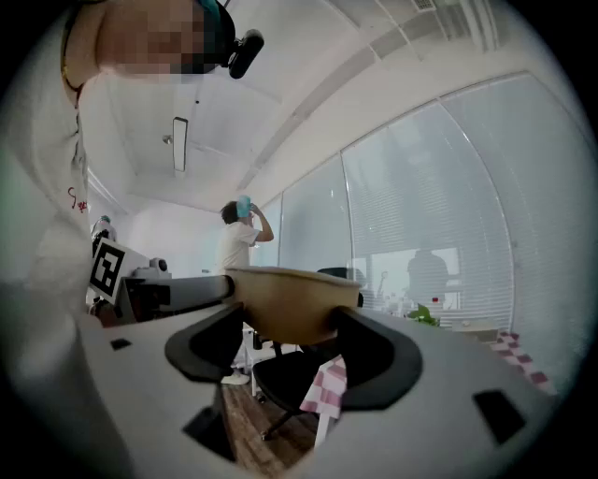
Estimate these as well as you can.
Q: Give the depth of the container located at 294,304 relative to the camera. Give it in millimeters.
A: 76
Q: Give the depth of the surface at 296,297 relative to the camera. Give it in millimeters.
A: 77
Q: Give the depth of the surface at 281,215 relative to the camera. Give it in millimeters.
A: 1952
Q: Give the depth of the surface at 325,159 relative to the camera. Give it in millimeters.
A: 1396
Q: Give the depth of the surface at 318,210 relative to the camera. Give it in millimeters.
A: 1428
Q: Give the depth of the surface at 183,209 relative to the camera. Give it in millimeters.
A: 2687
